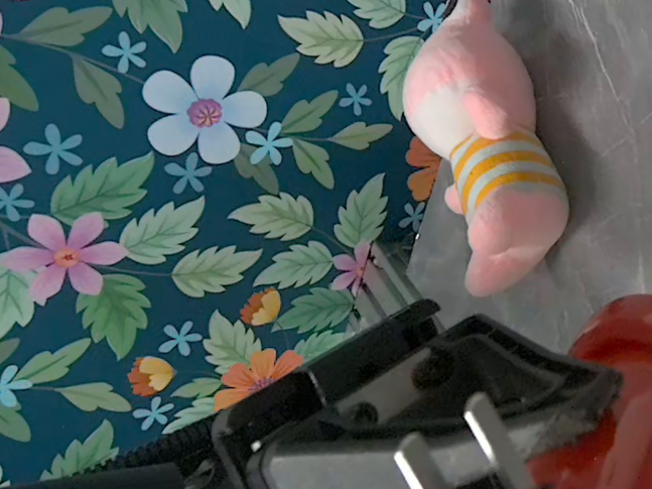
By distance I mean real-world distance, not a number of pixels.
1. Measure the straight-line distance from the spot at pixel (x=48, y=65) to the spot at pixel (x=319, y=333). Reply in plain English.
Looks like 13 in.
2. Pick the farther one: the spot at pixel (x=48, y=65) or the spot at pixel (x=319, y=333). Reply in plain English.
Looks like the spot at pixel (x=319, y=333).
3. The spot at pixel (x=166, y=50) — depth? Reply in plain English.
The depth is 23 in.
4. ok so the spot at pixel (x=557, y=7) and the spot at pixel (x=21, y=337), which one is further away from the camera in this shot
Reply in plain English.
The spot at pixel (x=21, y=337) is farther.
